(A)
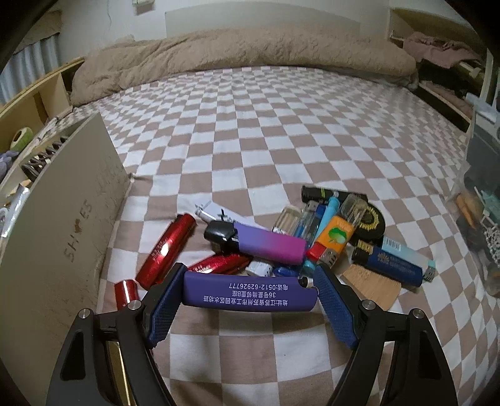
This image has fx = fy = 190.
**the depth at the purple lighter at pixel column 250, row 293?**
approximately 10.0 centimetres

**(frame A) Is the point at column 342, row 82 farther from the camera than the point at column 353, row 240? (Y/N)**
Y

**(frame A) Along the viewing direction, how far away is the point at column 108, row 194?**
approximately 18.2 centimetres

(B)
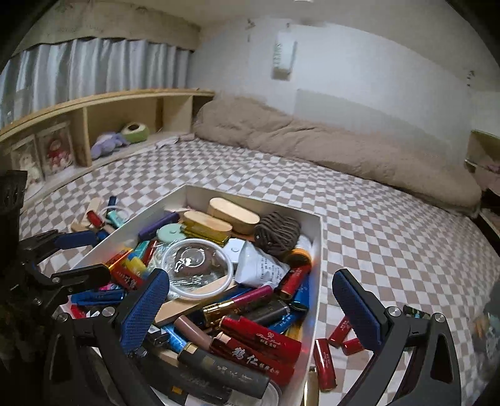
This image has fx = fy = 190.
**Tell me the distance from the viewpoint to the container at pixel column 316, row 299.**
approximately 17.4 centimetres

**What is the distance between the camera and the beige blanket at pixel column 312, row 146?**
approximately 93.1 centimetres

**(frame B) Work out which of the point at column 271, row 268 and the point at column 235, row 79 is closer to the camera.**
the point at column 271, row 268

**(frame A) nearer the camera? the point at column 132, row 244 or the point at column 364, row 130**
the point at column 132, row 244

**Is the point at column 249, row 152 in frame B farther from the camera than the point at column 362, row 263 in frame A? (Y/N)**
Y

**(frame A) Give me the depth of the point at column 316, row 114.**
approximately 34.2 centimetres

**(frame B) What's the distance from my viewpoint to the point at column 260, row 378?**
approximately 11.1 centimetres

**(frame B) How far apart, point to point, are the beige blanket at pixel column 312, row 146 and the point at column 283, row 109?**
approximately 43.1 centimetres

